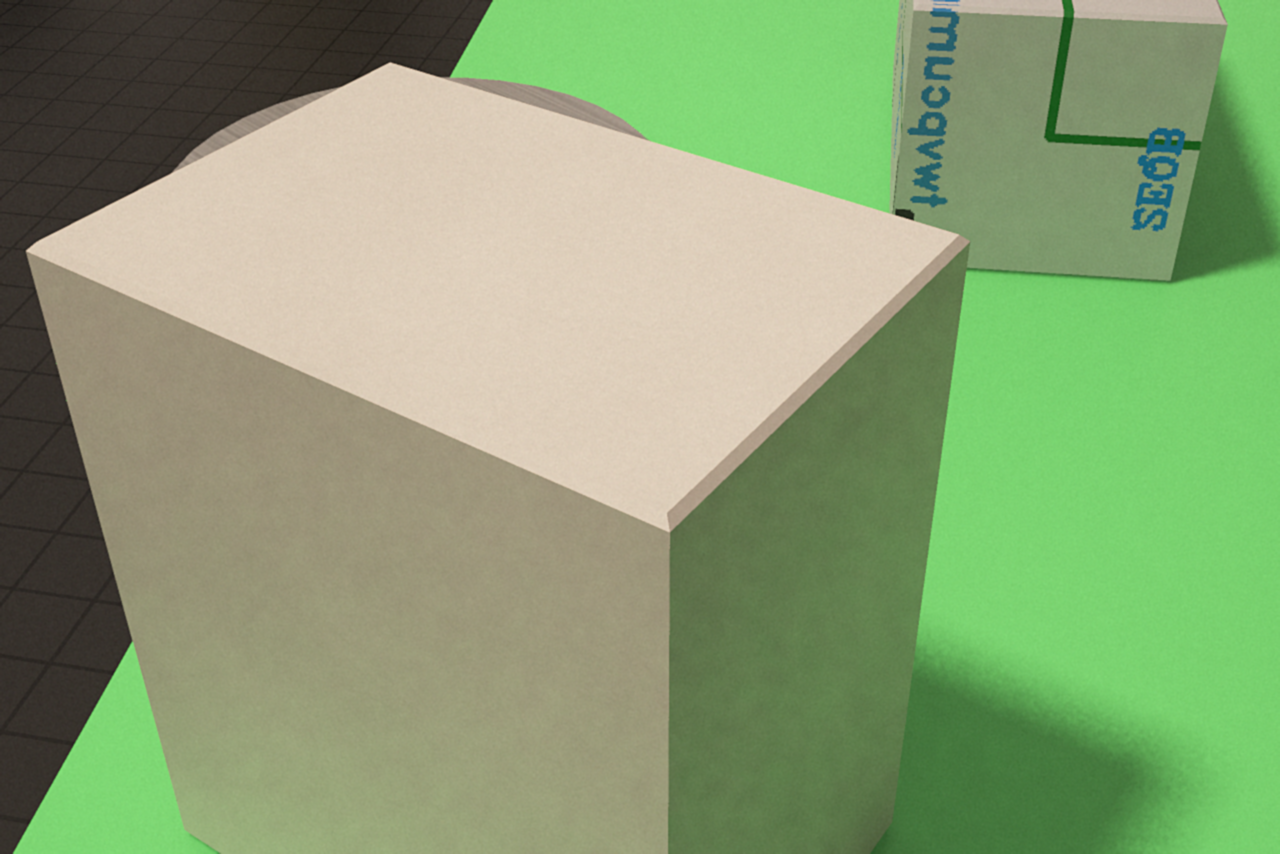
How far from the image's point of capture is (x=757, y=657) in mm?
131

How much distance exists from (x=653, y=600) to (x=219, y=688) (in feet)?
0.220

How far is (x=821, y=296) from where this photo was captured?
5.17 inches

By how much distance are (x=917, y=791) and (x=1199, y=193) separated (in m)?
0.170

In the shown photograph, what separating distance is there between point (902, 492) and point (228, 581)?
2.52 inches

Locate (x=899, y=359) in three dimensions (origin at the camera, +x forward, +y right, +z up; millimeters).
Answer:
(135, 22, 6)

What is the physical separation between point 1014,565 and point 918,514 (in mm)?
75

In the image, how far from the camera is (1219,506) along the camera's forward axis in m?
0.235

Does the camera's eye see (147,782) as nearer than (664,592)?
No

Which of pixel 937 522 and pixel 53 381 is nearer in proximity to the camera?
pixel 937 522

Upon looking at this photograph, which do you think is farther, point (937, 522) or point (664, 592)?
point (937, 522)

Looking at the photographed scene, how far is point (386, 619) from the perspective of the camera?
0.446 ft

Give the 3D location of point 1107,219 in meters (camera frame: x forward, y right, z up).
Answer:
(0.279, 0.083, 0.037)

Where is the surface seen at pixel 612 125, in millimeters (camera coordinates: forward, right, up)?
(260, -5, 50)

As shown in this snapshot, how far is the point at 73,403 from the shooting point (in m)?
0.149

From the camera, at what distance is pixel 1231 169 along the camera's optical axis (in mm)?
321

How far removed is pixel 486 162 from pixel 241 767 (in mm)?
70

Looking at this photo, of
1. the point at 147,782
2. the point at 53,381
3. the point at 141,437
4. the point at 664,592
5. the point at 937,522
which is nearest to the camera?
the point at 664,592

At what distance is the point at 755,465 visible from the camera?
4.60 inches

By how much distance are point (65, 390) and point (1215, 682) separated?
0.146 meters

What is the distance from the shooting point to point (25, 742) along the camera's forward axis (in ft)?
0.664

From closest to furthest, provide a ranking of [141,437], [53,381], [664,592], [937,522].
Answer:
[664,592] → [141,437] → [937,522] → [53,381]

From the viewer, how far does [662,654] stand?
0.116 m
